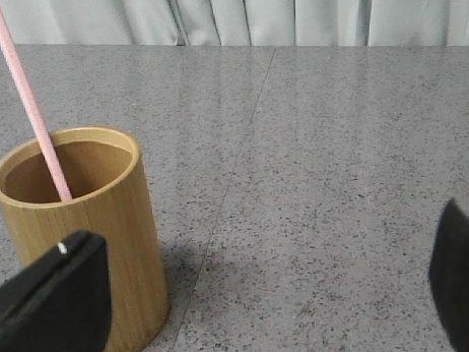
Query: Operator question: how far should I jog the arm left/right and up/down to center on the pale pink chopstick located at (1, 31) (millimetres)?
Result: 158 mm to the left and 18 mm up, roughly.
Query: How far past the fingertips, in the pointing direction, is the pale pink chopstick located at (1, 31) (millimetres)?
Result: Approximately 204 mm.
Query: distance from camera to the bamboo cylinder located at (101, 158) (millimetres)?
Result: It's roughly 326 mm from the lens.
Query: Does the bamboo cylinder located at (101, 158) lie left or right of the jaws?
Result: Left!
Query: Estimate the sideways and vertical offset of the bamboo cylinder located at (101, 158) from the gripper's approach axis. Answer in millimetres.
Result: To center the bamboo cylinder located at (101, 158) on the tool axis, the gripper moves 106 mm to the left and 63 mm down.
